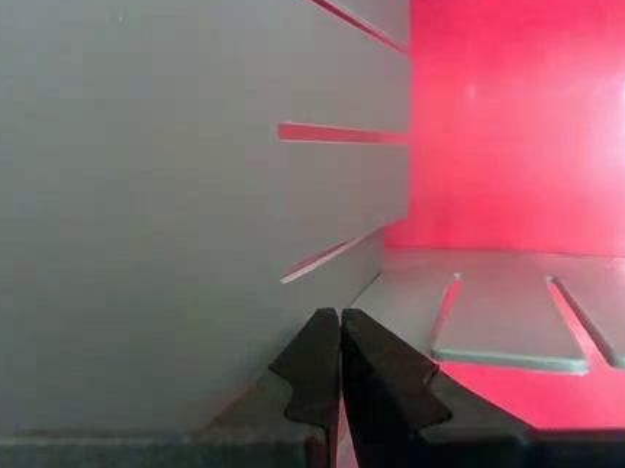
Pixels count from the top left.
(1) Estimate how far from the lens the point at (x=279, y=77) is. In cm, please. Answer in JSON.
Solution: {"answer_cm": 11.7}
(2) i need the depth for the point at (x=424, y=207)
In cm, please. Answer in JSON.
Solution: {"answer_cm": 27.4}
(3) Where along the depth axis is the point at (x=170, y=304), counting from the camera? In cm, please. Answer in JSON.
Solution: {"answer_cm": 8.6}
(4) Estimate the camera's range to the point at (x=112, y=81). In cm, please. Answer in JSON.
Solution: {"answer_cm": 7.3}
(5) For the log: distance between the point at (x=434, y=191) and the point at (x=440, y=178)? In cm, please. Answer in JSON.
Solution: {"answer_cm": 0.8}
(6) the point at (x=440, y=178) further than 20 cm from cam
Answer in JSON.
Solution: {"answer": true}
